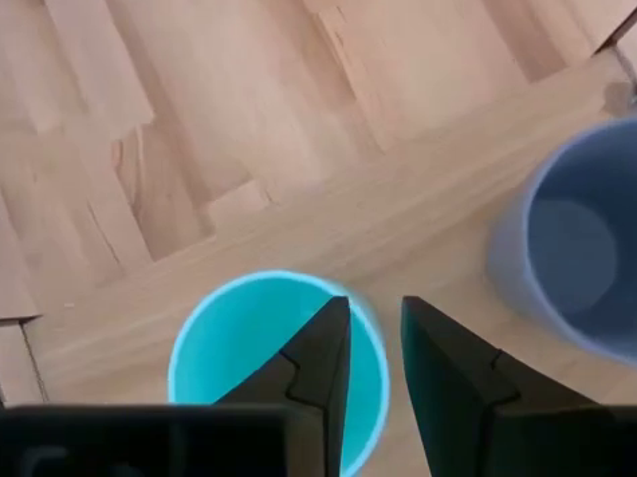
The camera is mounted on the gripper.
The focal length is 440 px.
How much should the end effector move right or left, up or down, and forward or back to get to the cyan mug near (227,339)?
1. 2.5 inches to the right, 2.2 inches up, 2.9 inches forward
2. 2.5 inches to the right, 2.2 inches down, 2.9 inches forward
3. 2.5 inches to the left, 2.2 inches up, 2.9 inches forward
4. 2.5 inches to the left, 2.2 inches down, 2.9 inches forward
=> 4.
